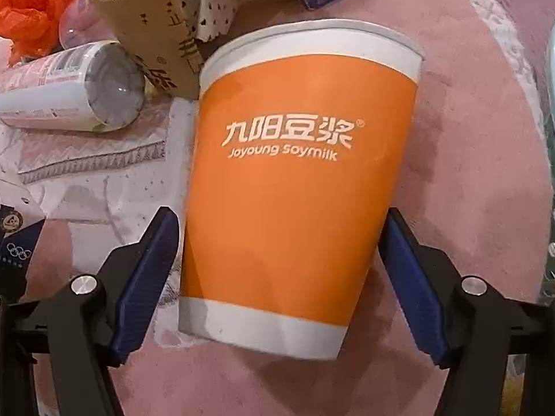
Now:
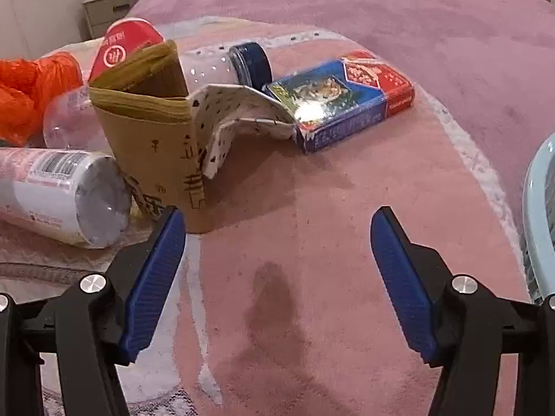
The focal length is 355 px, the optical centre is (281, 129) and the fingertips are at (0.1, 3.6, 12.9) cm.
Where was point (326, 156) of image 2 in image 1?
[330, 11]
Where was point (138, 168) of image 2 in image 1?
[138, 46]
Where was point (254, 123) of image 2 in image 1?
out of view
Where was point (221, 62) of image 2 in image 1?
out of view
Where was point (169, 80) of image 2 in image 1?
out of view
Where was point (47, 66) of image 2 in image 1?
out of view
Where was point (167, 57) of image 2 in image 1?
out of view
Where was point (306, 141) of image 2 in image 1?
out of view
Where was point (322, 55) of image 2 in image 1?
out of view
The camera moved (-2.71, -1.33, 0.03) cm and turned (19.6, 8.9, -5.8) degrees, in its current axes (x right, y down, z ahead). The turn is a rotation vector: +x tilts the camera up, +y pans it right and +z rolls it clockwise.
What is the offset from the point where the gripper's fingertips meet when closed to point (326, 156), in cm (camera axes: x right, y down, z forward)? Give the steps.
Same point in image 1: (330, 11)
Lens distortion: small
With the camera's turn undone = (330, 11) rotated by (-19.6, -8.9, 5.8) degrees = (278, 140)
Disparity in x = 278 - 326 = -48 px
Pixels from centre = 278 - 281 = -3 px
Depth = (focal length * move right - pixels from centre * move ahead) / disparity = (355 * (-2.71) - (-3) * 0.03) / (-48) = (-962.05 - (-0.09)) / (-48) = -961.96 / (-48) = 20.0 cm
Right of the camera = (x - centre x) * depth / focal length = (326 - 281) * 20.0 / 355 = 2.5 cm
Down from the camera = (y - centre y) * depth / focal length = (156 - 129) * 20.0 / 355 = 1.5 cm
From the fingertips = (right, down, depth) - fingertips = (2.5, 1.5, 20.0) - (0.1, 3.6, 12.9) = (2.4, -2.1, 7.1) cm
Between the fingers? no
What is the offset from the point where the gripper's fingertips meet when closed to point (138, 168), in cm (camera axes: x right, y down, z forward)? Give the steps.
Same point in image 1: (138, 46)
Lens distortion: noticeable, but triangulation still works here
With the camera's turn undone = (138, 46) rotated by (-19.6, -8.9, 5.8) degrees = (78, 150)
Disparity in x = 78 - 138 = -60 px
Pixels from centre = 78 - 281 = -203 px
Depth = (focal length * move right - pixels from centre * move ahead) / disparity = (355 * (-2.71) - (-203) * 0.03) / (-60) = (-962.05 - (-6.09)) / (-60) = -955.96 / (-60) = 15.9 cm
Right of the camera ≈ -6.9 cm
Down from the camera ≈ 1.9 cm
From the fingertips = (right, down, depth) - fingertips = (-6.9, 1.9, 15.9) - (0.1, 3.6, 12.9) = (-7.0, -1.7, 3.0) cm
Between the fingers? no
